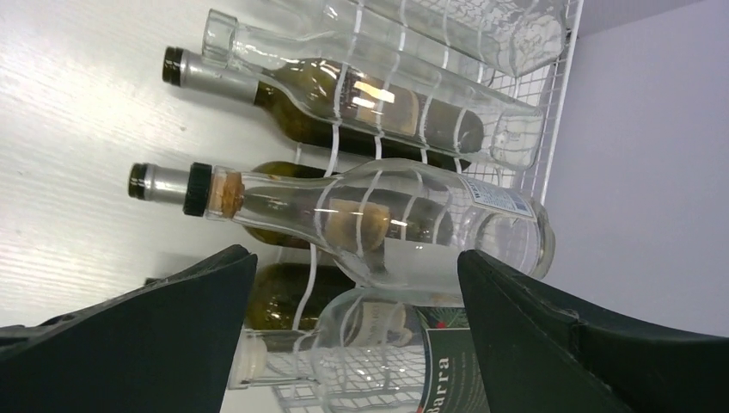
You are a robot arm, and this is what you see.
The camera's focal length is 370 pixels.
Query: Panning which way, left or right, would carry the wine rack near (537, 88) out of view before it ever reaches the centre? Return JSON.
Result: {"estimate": "left"}
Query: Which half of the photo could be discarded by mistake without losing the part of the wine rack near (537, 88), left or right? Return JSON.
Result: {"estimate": "left"}
